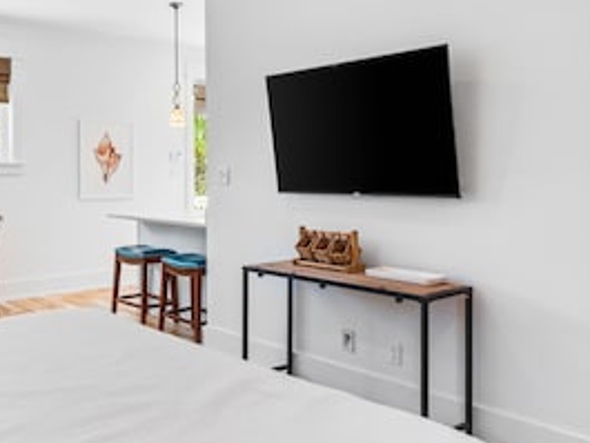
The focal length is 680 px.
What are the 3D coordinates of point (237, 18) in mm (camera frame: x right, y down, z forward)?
(-373, -1276, 4172)

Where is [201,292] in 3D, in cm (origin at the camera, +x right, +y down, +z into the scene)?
(-70, 51, 497)

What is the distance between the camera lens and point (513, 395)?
10.1ft

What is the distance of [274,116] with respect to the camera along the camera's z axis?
3.81 metres

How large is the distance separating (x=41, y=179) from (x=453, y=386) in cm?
466

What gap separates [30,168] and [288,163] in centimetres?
361

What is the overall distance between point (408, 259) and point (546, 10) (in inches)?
50.8

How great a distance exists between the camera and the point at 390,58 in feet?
10.4

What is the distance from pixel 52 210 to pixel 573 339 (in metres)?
5.14

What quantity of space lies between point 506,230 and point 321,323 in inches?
49.1

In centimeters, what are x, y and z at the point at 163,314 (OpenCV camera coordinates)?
(-101, 69, 517)

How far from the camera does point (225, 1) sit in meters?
4.23

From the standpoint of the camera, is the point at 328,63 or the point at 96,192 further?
the point at 96,192

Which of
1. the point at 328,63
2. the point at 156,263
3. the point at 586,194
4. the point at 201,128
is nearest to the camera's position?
the point at 586,194

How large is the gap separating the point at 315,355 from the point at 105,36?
4.45 m

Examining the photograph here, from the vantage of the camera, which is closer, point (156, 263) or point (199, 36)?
point (156, 263)

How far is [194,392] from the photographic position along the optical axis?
5.51ft

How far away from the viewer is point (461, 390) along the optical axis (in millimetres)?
3240

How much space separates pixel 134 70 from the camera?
280 inches

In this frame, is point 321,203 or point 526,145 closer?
point 526,145

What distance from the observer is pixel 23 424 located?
58.1 inches

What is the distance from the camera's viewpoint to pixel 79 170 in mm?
6753

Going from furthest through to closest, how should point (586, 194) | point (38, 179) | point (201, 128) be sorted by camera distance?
point (201, 128), point (38, 179), point (586, 194)
